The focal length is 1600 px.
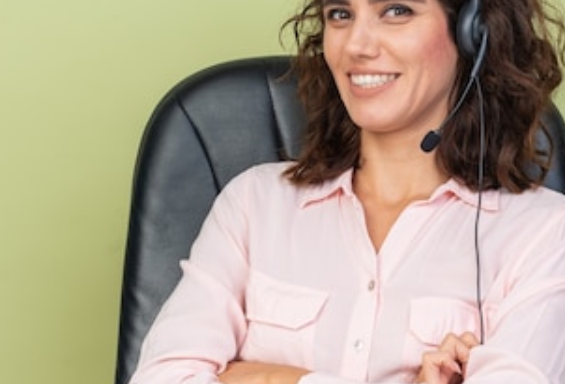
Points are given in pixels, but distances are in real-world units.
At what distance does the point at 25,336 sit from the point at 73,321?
3.1 inches

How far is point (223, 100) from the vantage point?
2160 mm

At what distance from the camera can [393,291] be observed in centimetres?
201

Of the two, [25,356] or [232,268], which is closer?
[232,268]

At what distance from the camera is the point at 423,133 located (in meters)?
2.15

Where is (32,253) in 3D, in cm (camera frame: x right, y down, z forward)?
(-39, 10, 253)

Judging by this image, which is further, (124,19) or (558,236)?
(124,19)

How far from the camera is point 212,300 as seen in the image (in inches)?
79.9

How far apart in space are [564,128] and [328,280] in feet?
1.33

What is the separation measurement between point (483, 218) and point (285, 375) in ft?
1.17

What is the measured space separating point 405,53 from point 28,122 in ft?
2.35

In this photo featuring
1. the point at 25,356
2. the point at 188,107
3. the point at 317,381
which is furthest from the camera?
the point at 25,356

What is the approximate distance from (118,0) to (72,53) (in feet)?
0.36

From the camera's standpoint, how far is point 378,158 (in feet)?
7.09

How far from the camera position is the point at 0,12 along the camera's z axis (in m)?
2.51

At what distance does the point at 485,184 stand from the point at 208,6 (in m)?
0.62

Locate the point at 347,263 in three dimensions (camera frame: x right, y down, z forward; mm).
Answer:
(83, 92, 2061)

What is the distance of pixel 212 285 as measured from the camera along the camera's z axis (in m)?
2.04

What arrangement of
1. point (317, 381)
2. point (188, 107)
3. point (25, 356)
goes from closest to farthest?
point (317, 381) → point (188, 107) → point (25, 356)

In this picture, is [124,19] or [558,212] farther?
[124,19]

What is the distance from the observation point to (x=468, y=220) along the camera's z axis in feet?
6.78

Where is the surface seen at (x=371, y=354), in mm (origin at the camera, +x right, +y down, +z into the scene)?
(111, 203, 1988)

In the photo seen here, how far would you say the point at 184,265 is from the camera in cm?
206
